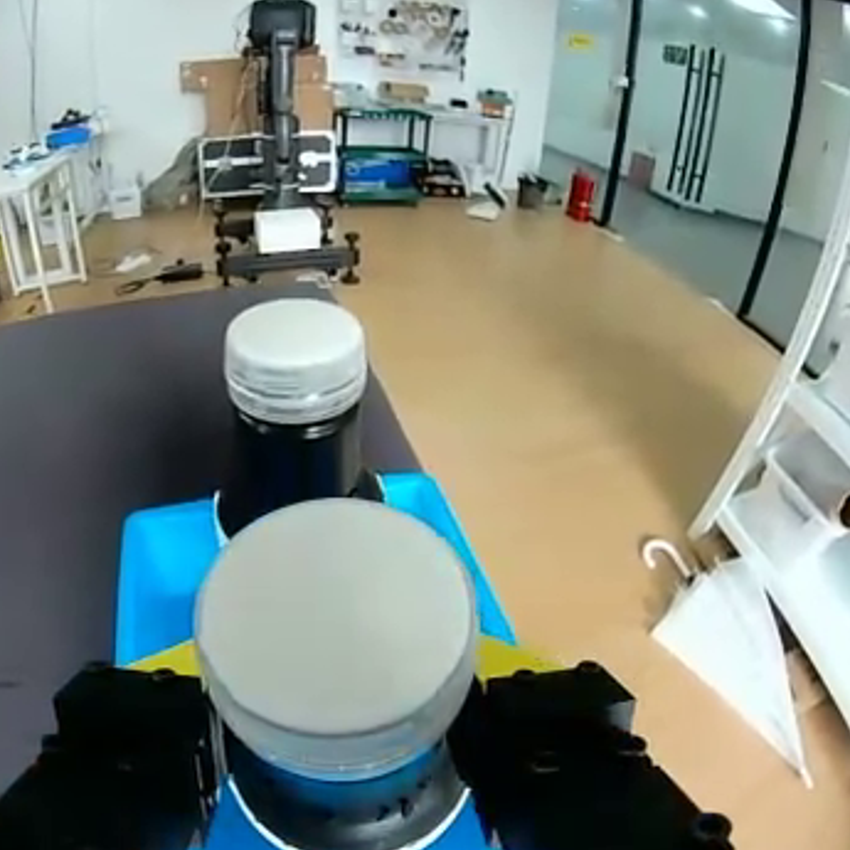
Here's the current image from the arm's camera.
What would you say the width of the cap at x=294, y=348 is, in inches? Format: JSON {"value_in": 1.5}
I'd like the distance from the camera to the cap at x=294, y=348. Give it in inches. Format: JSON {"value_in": 5.3}
